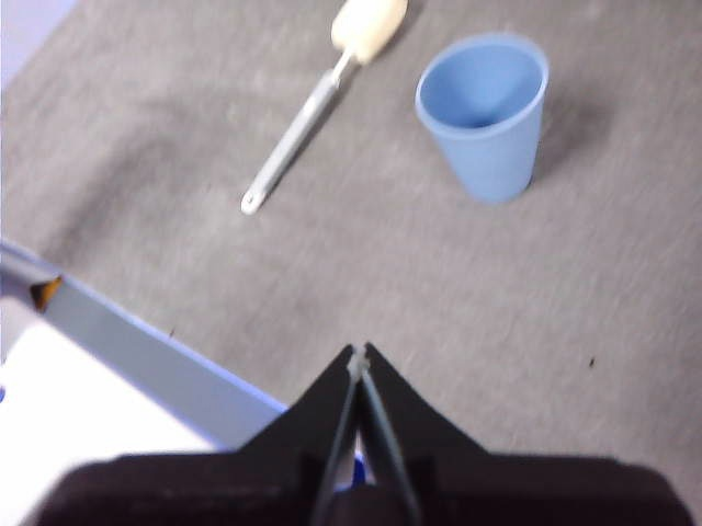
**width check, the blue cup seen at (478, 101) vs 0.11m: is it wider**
no

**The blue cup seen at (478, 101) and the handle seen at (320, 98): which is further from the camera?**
the handle

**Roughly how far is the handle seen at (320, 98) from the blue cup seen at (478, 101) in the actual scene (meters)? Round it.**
0.18m

